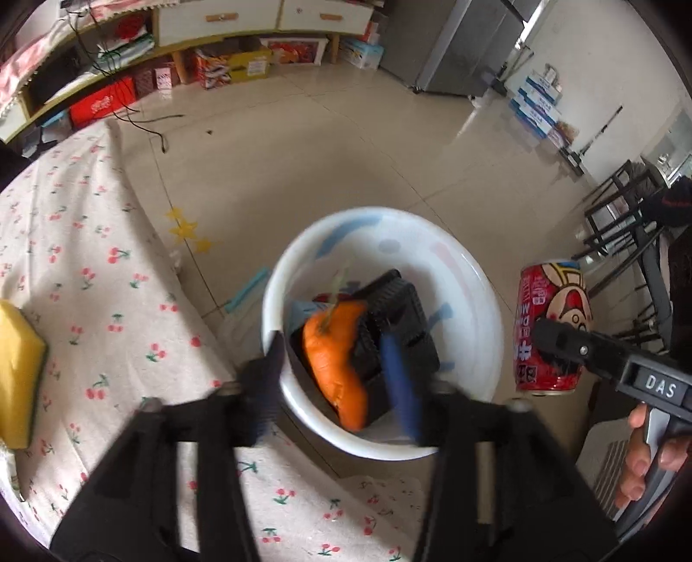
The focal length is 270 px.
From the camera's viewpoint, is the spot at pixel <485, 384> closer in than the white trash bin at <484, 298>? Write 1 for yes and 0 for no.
1
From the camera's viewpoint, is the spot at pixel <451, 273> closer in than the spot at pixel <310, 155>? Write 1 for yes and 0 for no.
1
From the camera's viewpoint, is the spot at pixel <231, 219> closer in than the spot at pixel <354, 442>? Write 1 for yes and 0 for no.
0
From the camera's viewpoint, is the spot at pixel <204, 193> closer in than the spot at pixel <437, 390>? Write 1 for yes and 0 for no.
0
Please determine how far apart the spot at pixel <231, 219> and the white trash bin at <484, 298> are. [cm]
50.0
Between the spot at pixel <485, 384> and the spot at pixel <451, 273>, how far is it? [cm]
10.7
